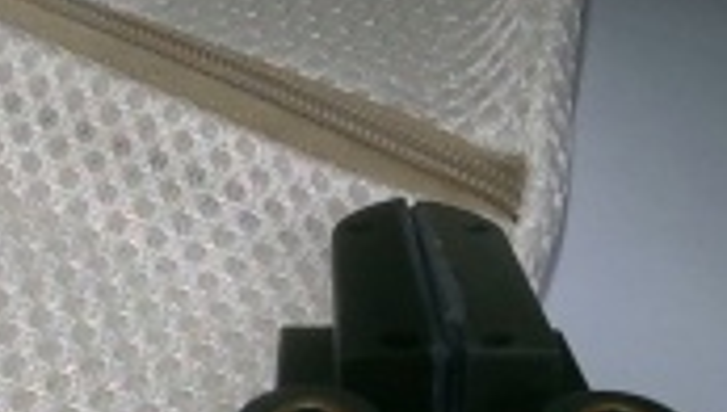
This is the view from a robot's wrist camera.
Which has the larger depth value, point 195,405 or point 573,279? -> Point 573,279
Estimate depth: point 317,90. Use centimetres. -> Around 12.3 centimetres
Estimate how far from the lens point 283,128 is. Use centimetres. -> Around 11.8 centimetres
